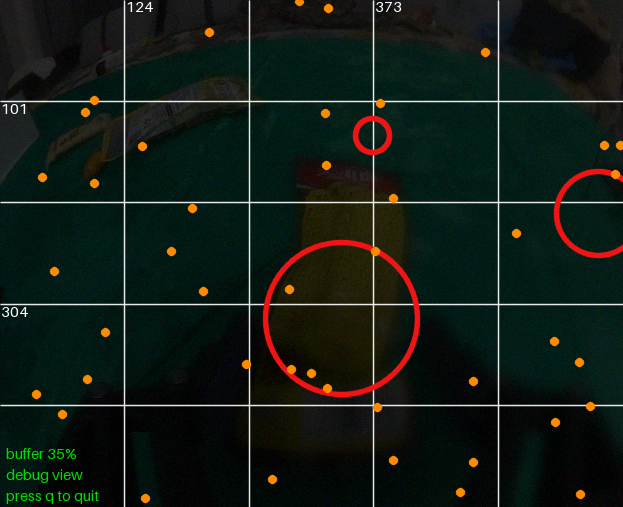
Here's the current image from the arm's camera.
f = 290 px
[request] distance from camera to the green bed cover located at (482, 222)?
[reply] 0.150 m
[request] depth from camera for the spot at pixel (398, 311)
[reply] 0.118 m
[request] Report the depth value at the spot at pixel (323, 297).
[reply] 0.117 m
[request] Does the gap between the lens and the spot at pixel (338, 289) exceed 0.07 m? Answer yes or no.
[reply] yes
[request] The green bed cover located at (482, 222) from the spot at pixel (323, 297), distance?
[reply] 0.106 m
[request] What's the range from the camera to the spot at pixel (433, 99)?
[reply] 0.240 m
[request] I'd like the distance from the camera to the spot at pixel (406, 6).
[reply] 0.770 m
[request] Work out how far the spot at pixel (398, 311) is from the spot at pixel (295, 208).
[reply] 0.082 m
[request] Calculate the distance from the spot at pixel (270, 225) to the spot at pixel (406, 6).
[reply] 1.150 m
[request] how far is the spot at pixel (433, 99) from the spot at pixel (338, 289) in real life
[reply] 0.230 m
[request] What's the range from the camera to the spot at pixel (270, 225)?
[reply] 0.158 m
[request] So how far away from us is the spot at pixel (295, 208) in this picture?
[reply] 0.164 m
